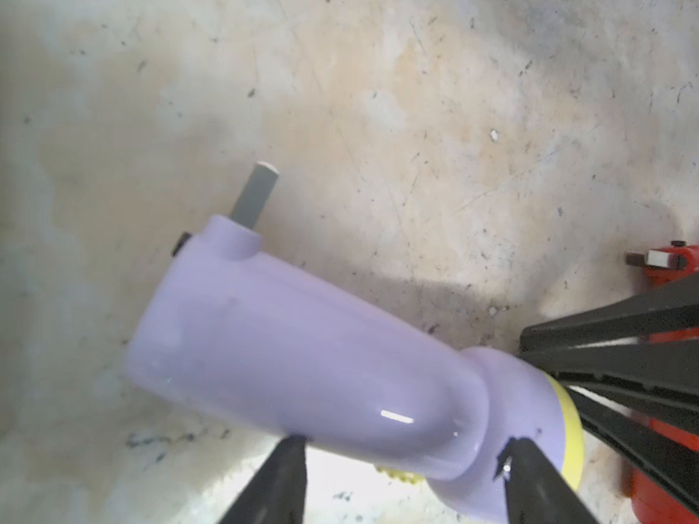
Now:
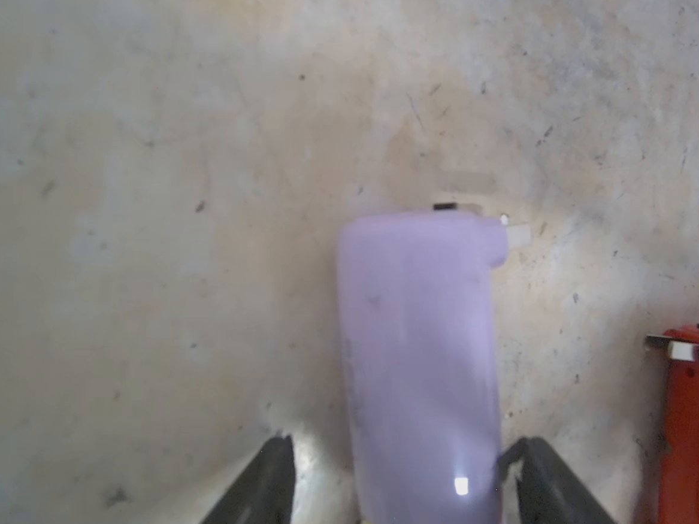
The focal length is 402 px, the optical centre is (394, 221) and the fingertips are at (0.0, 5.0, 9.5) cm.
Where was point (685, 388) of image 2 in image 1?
[661, 291]
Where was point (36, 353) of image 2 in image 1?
[129, 191]
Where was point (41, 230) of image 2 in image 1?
[136, 96]
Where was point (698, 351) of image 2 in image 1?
[672, 259]
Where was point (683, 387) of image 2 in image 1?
[659, 291]
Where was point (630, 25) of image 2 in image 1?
out of view
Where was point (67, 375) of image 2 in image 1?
[151, 212]
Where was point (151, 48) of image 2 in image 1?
out of view
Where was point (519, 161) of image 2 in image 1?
[504, 87]
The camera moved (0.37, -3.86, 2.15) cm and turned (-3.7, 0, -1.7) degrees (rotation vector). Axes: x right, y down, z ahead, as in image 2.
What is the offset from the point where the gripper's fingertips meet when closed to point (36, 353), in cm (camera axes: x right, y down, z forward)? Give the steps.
In image 1: (129, 191)
Lens distortion: small
With the camera's turn undone = (129, 191) rotated by (3.7, 0, 1.7) degrees = (128, 157)
Shift in y = 157 - 353 = -196 px
Pixels from centre = 157 - 221 = -64 px
Depth = (focal length · move down - pixels from centre · move ahead) / shift = (402 · (-3.86) - (-64) · 2.15) / (-196) = (-1551.72 - (-137.6)) / (-196) = -1414.12 / (-196) = 7.2 cm
Right of the camera ≈ -6.4 cm
Down from the camera ≈ 2.2 cm
Offset = (right, down, depth) - fingertips = (-6.4, 2.2, 7.2) - (0.0, 5.0, 9.5) = (-6.4, -2.8, -2.3) cm
Between the fingers? no
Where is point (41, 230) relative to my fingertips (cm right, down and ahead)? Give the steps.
In image 1: (136, 96)
Lens distortion: small
With the camera's turn undone = (136, 96) rotated by (3.7, 0, 1.7) degrees = (134, 59)
Shift in y = 59 - 230 = -171 px
Pixels from centre = 59 - 221 = -162 px
Depth = (focal length · move down - pixels from centre · move ahead) / shift = (402 · (-3.86) - (-162) · 2.15) / (-171) = (-1551.72 - (-348.3)) / (-171) = -1203.42 / (-171) = 7.0 cm
Right of the camera = (x - centre x) · depth / focal length = (41 - 394) · 7.0 / 402 = -6.1 cm
Down from the camera = (y - centre y) · depth / focal length = (230 - 221) · 7.0 / 402 = 0.2 cm
Offset = (right, down, depth) - fingertips = (-6.1, 0.2, 7.0) - (0.0, 5.0, 9.5) = (-6.1, -4.8, -2.5) cm
Between the fingers? no
